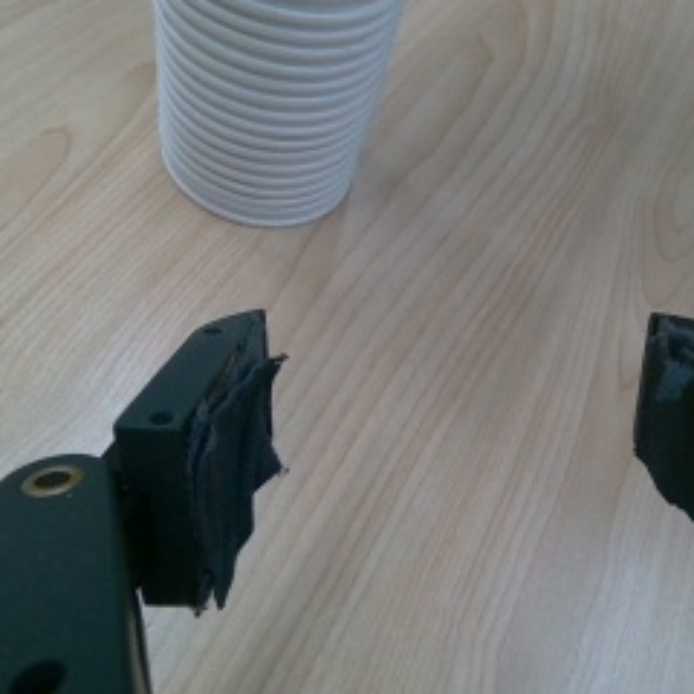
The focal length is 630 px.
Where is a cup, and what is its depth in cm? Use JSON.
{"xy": [273, 65], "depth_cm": 16.9}
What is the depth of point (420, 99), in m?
0.28
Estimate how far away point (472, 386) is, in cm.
21.3
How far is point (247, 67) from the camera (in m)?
0.17
